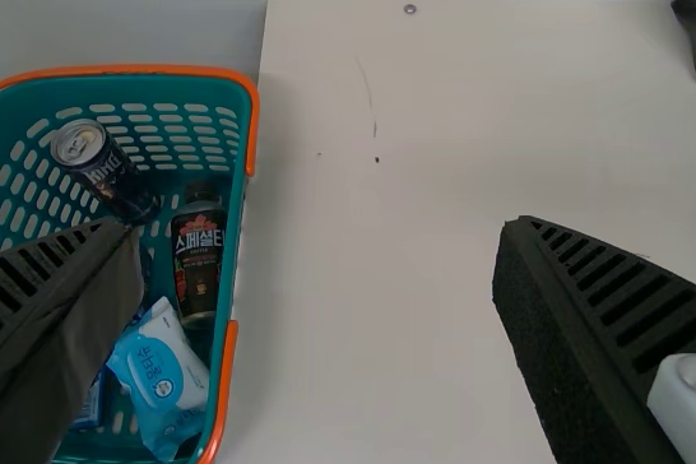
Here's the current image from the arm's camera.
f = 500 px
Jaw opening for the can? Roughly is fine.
0.05 m
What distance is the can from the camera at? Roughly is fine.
0.51 m
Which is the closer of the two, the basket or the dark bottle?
The basket
